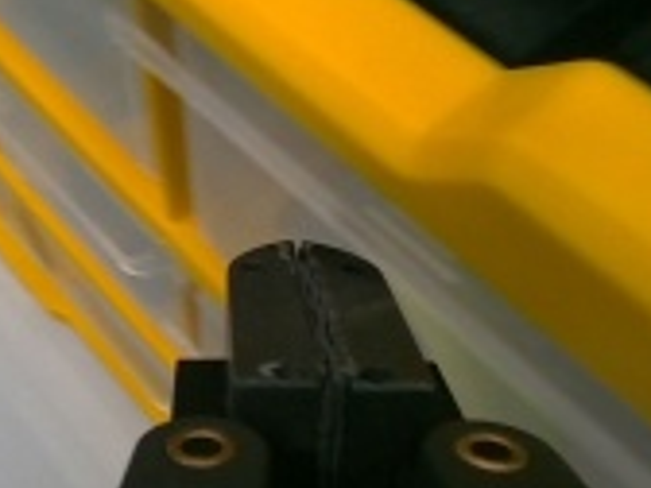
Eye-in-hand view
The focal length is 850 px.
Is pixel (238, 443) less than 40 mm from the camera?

Nope

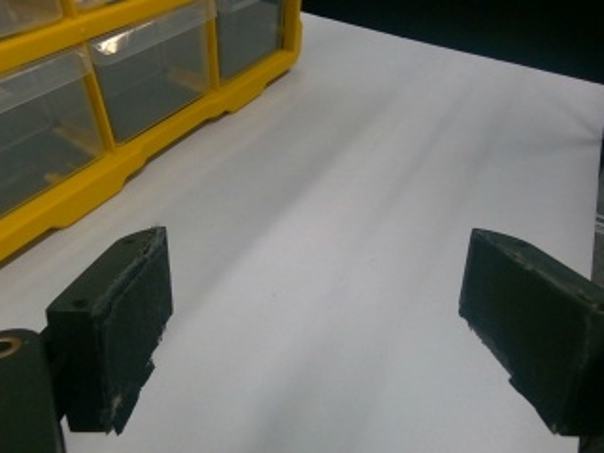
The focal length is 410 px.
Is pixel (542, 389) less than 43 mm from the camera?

Nope

